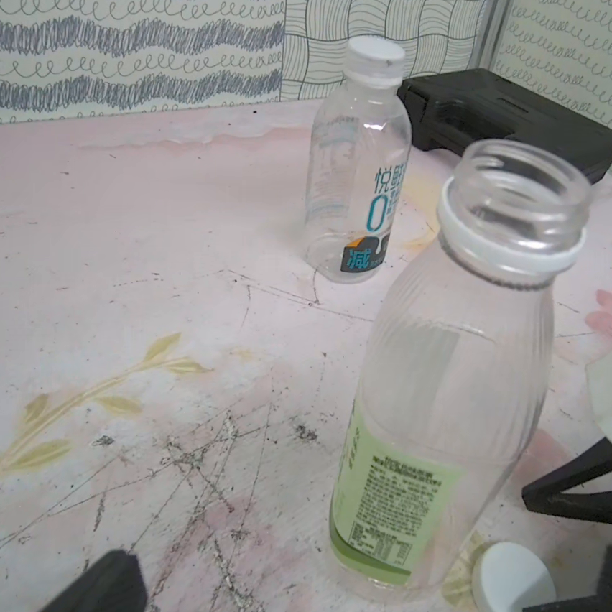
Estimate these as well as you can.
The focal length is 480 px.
If the taller bottle at x=442, y=404 and the white cap at x=374, y=55 were towed in a line straight toward the camera, would the white cap at x=374, y=55 be in front? no
Would a gripper entering from the left border of the photo reach the taller bottle at x=442, y=404 sooner than one entering from the right border? no
For a loop over y counting up from 0 in top-left-origin pixel coordinates, which is reached first, the taller bottle at x=442, y=404 or the white cap at x=374, y=55? the white cap
Would the white cap at x=374, y=55 need a longer hook than the taller bottle at x=442, y=404 to pull it in to the camera? yes
